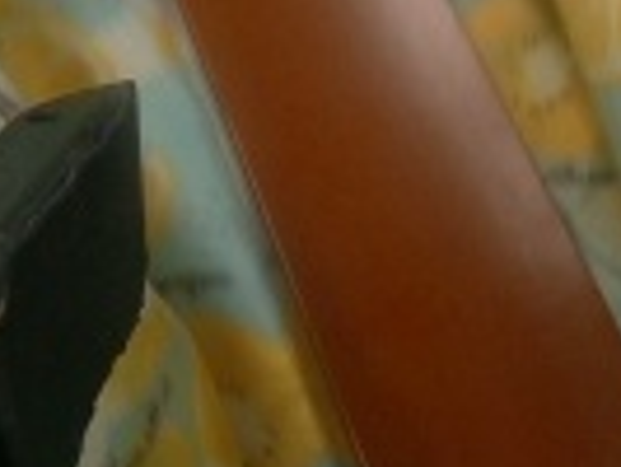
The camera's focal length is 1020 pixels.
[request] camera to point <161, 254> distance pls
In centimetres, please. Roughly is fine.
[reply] 22 centimetres.
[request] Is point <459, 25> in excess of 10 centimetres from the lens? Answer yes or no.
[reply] Yes.
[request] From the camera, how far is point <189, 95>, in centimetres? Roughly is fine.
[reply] 23 centimetres.
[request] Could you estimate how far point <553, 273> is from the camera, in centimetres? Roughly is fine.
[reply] 17 centimetres.
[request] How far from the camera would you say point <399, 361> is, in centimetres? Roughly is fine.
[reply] 17 centimetres.
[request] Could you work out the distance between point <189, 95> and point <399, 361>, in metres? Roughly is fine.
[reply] 0.09 metres.
